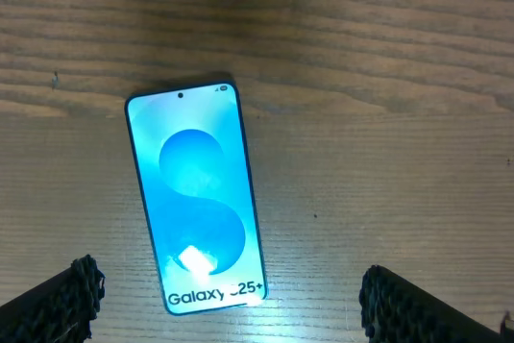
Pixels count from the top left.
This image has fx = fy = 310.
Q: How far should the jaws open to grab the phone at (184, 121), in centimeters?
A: 7.3 centimeters
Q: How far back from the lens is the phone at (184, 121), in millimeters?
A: 204 millimeters
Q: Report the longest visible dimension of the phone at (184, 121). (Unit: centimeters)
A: 15.5 centimeters
